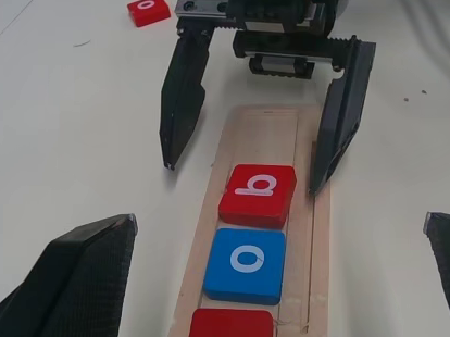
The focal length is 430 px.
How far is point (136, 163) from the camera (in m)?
0.241
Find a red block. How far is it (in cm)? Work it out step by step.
Location: (258, 197)
Edge pixels: (225, 192), (291, 198)
Size in the image = sqrt((291 - 225)^2 + (198 - 192)^2) = 66 px
Physical size ≈ 3.1 cm
Distance = focal length * physical size / size in the image = 430 * 3.1 / 66 = 20.2 cm
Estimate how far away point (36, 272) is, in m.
0.070
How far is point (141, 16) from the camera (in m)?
0.336
